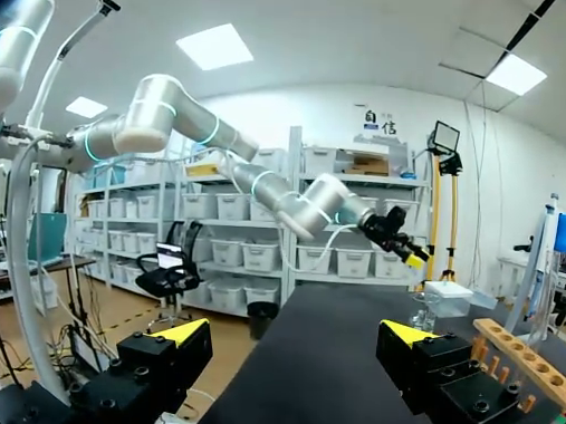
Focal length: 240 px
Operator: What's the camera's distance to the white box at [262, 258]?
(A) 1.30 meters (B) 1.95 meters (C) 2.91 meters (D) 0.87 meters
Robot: (B)
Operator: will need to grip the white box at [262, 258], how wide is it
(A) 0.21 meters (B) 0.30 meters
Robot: (B)
